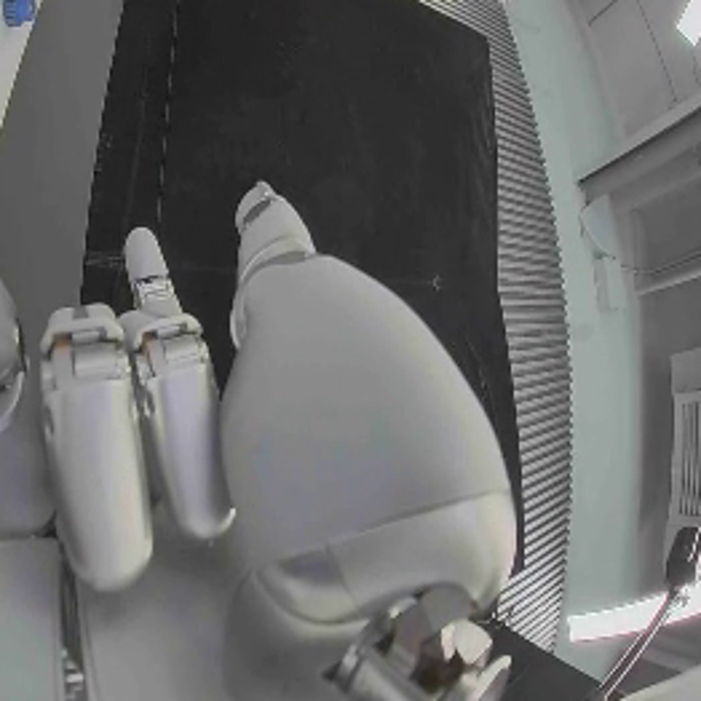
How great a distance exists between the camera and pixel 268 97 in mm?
844

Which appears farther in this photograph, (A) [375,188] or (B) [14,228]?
(A) [375,188]

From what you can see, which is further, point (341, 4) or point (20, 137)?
point (341, 4)

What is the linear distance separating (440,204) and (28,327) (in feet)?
3.750

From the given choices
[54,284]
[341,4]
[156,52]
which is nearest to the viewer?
[54,284]

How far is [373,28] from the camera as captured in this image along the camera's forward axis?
983mm

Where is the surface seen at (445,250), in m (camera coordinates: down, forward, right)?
(-0.253, 1.168, 0.318)

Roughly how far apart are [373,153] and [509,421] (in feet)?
3.022

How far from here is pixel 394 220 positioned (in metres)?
1.062

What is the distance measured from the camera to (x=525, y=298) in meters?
1.402

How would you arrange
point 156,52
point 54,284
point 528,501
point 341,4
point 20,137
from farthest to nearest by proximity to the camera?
point 528,501 → point 341,4 → point 156,52 → point 54,284 → point 20,137

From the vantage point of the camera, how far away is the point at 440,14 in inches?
43.86

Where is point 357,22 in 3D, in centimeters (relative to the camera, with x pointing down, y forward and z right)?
(-81.9, 95.5, 6.3)

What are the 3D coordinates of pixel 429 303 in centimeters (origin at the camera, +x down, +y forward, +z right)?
(-11.2, 114.2, 25.0)

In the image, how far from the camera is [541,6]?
1828 millimetres

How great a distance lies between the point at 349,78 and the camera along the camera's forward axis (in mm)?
954

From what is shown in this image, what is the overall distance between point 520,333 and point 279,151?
105.8 cm

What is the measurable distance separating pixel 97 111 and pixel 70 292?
0.782ft

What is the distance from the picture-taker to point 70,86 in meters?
0.282

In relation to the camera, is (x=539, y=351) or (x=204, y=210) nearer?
(x=204, y=210)

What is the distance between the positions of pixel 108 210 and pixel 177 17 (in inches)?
18.65

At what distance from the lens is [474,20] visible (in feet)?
4.439

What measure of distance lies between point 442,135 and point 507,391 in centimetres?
77.2
